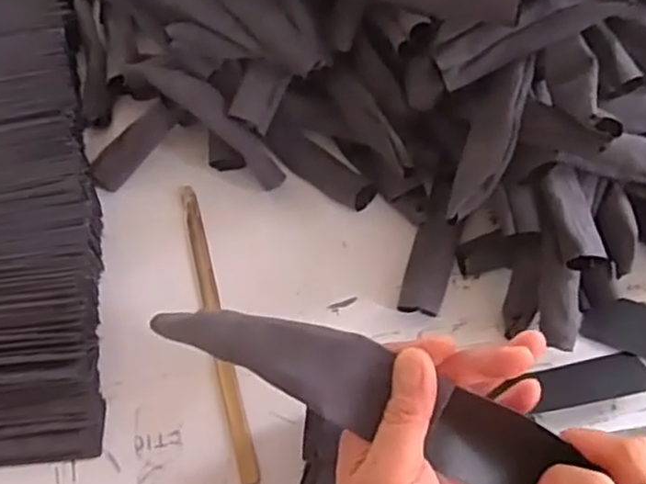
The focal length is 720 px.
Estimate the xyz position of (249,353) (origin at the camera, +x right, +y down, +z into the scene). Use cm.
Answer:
(-3.5, 5.4, 34.6)

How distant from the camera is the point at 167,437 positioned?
53.2cm

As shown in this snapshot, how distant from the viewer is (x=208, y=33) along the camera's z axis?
61.6cm

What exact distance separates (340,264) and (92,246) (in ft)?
0.677

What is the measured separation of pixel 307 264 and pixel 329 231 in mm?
36

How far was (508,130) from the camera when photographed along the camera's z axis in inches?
21.15

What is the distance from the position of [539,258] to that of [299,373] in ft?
0.920

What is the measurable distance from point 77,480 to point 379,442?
0.294 m

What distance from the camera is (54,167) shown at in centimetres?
62.1

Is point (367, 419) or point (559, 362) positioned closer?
point (367, 419)

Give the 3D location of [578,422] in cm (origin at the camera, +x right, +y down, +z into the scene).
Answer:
(19.1, 13.5, 53.0)

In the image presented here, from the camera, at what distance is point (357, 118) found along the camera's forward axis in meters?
0.602

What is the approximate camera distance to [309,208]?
2.082ft

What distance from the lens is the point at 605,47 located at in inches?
22.30

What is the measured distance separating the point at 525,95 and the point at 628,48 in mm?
102

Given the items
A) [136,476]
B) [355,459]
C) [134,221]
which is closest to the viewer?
[355,459]

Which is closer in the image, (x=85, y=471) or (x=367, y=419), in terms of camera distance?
(x=367, y=419)

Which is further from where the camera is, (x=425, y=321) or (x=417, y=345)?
(x=425, y=321)

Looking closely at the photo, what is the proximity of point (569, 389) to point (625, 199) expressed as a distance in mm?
159

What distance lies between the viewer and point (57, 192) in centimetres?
60.1

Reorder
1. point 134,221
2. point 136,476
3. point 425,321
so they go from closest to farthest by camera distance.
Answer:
point 136,476 < point 425,321 < point 134,221

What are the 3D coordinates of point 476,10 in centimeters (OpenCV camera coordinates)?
(11.1, -16.7, 53.1)

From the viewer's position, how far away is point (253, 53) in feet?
2.017
